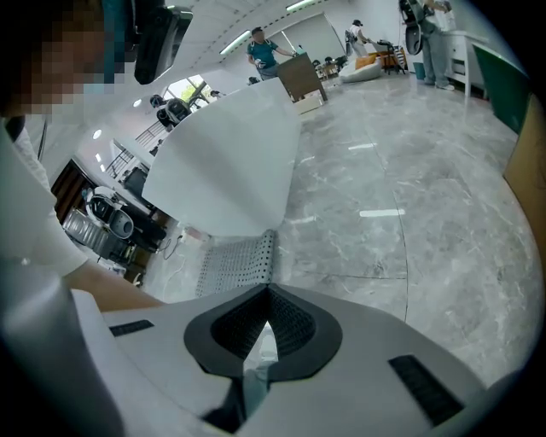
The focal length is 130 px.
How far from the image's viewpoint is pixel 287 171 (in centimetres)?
76.7

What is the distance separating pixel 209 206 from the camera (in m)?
0.530

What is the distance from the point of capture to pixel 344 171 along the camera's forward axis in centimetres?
60.3

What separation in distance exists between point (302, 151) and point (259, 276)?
91.3cm

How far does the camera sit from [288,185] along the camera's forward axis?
2.495 feet

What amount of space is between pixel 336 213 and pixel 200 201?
0.583 meters

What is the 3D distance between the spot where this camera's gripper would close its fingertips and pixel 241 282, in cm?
55.8

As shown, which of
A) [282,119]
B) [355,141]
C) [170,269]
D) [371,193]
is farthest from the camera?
[170,269]

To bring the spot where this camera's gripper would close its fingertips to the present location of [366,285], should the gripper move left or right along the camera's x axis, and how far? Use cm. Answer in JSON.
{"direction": "right", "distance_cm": 30.3}

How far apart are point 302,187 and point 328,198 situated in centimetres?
18.1

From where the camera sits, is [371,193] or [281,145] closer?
[371,193]

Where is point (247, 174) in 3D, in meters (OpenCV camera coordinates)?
(-0.090, -0.168, 0.468)

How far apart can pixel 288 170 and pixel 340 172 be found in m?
0.318

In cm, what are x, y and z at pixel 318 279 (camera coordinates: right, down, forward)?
(16.7, 21.5, 41.9)

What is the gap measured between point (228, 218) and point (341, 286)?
21.20 inches

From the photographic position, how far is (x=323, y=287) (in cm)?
39.5

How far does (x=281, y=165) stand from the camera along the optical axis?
70.4 centimetres

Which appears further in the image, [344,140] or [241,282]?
[344,140]

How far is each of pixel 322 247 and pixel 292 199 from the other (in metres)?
0.326

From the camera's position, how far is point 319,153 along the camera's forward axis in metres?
0.797

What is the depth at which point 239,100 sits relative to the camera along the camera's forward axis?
443mm

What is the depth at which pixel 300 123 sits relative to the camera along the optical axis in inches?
48.69

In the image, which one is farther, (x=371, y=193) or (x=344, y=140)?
(x=344, y=140)

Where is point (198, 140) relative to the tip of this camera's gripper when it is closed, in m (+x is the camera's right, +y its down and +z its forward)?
(-0.206, -0.281, 0.205)

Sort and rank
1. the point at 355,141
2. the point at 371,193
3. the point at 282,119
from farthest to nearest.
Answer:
the point at 282,119
the point at 355,141
the point at 371,193

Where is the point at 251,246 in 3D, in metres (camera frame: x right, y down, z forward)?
(-0.109, 0.146, 0.676)

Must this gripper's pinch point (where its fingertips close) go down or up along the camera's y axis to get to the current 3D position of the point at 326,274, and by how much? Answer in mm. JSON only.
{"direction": "down", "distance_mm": 142}
